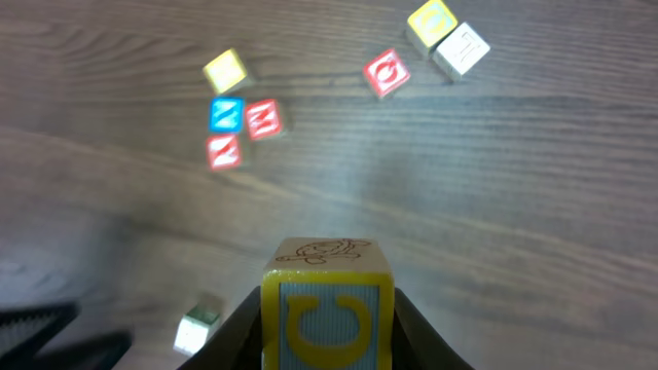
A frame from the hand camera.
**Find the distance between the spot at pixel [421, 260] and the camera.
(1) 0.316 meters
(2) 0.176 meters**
(1) 0.316 meters

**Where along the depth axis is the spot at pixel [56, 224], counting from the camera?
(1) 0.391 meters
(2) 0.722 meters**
(1) 0.391 meters

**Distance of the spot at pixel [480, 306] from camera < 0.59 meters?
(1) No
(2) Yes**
(2) Yes

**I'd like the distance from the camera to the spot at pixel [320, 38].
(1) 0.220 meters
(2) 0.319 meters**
(2) 0.319 meters

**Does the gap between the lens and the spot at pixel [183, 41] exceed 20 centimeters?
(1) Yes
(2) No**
(1) Yes

